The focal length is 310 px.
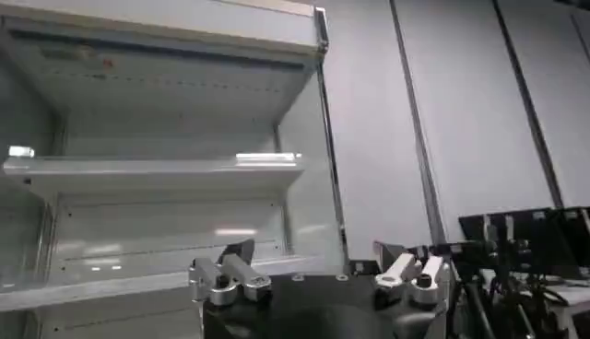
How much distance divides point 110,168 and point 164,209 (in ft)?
1.218

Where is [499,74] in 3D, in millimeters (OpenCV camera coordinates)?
(1702, -832, 2526)

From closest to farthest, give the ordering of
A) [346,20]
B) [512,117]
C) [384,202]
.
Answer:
1. [384,202]
2. [346,20]
3. [512,117]

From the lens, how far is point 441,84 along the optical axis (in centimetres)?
228.0

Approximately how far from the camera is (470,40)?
2515 millimetres

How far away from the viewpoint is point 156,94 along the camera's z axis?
119.5cm

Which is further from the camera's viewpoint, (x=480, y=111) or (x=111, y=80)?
(x=480, y=111)

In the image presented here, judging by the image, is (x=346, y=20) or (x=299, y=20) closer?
(x=299, y=20)

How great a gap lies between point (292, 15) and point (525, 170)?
2.293 m

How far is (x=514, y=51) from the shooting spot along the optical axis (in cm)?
264.1

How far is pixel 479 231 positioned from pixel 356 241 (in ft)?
2.813

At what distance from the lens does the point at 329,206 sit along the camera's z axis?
986mm

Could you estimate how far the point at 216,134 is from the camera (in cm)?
142.3

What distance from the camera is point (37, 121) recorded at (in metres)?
1.055

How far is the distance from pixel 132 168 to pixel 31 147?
1.326 ft

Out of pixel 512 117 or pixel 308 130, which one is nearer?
pixel 308 130

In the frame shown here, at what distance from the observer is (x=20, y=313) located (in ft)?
3.083

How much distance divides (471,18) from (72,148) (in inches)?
119.42

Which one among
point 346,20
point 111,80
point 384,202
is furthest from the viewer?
point 346,20

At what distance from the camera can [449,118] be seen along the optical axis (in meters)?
2.228

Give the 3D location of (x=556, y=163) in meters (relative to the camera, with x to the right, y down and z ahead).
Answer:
(2.100, -0.080, 2.433)

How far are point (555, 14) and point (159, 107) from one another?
3.810m

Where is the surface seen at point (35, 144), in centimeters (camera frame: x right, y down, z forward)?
(-90.1, -10.1, 104.4)
